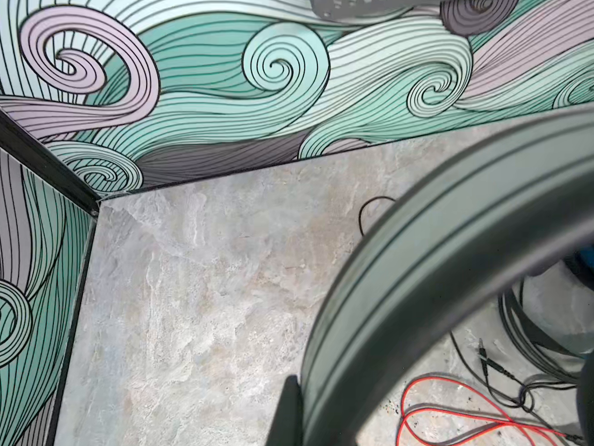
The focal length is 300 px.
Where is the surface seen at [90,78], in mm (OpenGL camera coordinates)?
(-309, 202, -460)

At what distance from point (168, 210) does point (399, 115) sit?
49.2cm

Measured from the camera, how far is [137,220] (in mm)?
610

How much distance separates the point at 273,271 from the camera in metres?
0.530

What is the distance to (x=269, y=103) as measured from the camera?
540 millimetres

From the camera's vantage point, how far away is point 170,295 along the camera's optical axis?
532 millimetres

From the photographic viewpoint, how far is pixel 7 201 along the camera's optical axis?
498 mm

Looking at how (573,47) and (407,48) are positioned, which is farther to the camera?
(573,47)

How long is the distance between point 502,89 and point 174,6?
0.592 m

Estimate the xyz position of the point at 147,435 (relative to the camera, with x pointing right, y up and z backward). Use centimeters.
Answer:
(-21.1, -27.9, -44.3)

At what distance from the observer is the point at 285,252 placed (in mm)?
542

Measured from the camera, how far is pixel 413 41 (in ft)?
1.573

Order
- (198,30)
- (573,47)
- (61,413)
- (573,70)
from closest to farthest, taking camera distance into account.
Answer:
(198,30) < (61,413) < (573,47) < (573,70)

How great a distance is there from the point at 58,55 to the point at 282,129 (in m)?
0.347

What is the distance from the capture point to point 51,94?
0.473m

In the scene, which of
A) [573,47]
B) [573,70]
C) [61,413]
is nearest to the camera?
[61,413]

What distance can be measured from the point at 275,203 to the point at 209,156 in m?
0.166

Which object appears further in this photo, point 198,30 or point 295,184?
point 295,184

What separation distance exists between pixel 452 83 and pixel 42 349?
2.736 ft

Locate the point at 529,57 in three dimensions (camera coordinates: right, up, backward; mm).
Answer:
(419, 278, -528)

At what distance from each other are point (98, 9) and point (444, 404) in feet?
2.175

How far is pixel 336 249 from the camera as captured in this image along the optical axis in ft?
1.752
